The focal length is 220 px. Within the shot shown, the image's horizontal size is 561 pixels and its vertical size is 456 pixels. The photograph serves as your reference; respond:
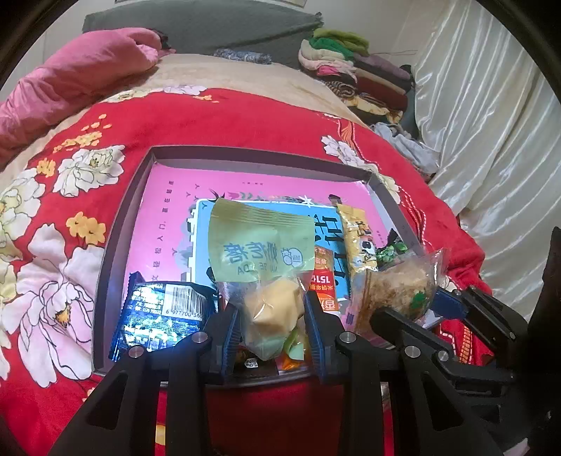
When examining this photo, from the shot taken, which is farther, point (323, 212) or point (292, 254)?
point (323, 212)

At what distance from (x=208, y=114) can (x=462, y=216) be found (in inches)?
63.09

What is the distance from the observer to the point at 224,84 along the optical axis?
54.2 cm

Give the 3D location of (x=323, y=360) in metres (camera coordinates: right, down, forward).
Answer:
(0.017, 0.044, 0.070)

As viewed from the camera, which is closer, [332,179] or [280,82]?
[332,179]

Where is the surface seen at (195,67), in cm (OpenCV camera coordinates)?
(-36.1, -76.6, 68.4)

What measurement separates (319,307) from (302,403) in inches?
2.99

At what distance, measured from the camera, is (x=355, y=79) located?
3.903 feet

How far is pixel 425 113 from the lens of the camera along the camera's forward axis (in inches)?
46.91

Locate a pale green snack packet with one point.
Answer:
(259,245)

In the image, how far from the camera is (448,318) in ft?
0.368

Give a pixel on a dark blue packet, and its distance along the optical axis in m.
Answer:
[161, 315], 0.112 m

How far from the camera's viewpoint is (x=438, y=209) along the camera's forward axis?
32.2 cm

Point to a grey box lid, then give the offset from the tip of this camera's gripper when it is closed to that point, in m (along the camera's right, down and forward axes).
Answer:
(116,231), offset (-0.124, -0.042, 0.004)

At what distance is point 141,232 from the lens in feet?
0.535

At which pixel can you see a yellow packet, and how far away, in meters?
(357, 239), 0.176 meters

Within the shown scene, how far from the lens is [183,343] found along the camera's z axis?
7.1 cm

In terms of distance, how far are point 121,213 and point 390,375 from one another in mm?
202

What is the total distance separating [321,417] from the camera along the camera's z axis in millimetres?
108

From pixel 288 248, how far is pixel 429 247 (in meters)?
0.225
